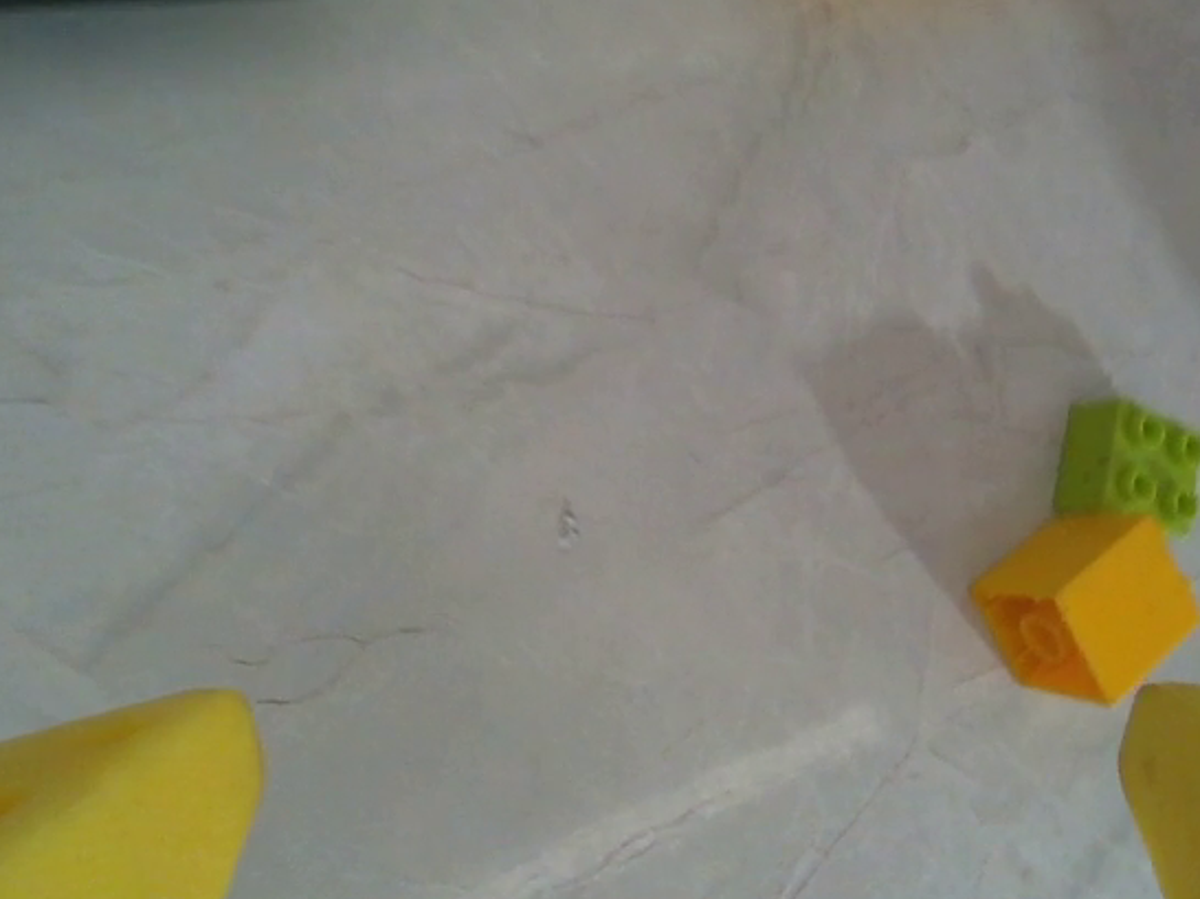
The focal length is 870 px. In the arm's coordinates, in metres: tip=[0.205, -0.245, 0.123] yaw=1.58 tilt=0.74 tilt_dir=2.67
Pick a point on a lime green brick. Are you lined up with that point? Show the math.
Lime green brick: at (1135, 462)
Going straight down, the gripper lands at: (501, 654)
Gap right in the image ≈ 0.165 m
Gap up in the image ≈ 0.044 m
Image right, in the arm's axes = (cos(yaw), sin(yaw)) = (cos(1.58), sin(1.58)) = (-0.009, 1.000)
Image up, in the arm's axes = (-sin(yaw), cos(yaw)) = (-1.000, -0.009)
Move = gap right × image right + gap up × image up = 0.165 × (-0.009, 1.000) + 0.044 × (-1.000, -0.009) = (-0.045, 0.165) m
Goal = tip + move = (0.205, -0.245) + (-0.045, 0.165) = (0.160, -0.080) m
Distance to move = √((-0.045)² + 0.165²) = 0.171 m
Lined up (within 0.02 m)? 0.171 ≥ 0.02, so no
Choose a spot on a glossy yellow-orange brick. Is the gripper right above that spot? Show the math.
Glossy yellow-orange brick: at (1086, 605)
Going straight down, the gripper lands at: (501, 654)
Gap right in the image ≈ 0.132 m
Gap up in the image ≈ 0.008 m
Image right, in the arm's axes = (cos(yaw), sin(yaw)) = (cos(1.58), sin(1.58)) = (-0.009, 1.000)
Image up, in the arm's axes = (-sin(yaw), cos(yaw)) = (-1.000, -0.009)
Move = gap right × image right + gap up × image up = 0.132 × (-0.009, 1.000) + 0.008 × (-1.000, -0.009) = (-0.009, 0.132) m
Goal = tip + move = (0.205, -0.245) + (-0.009, 0.132) = (0.196, -0.113) m
Distance to move = √((-0.009)² + 0.132²) = 0.132 m
Lined up (within 0.02 m)? 0.132 ≥ 0.02, so no
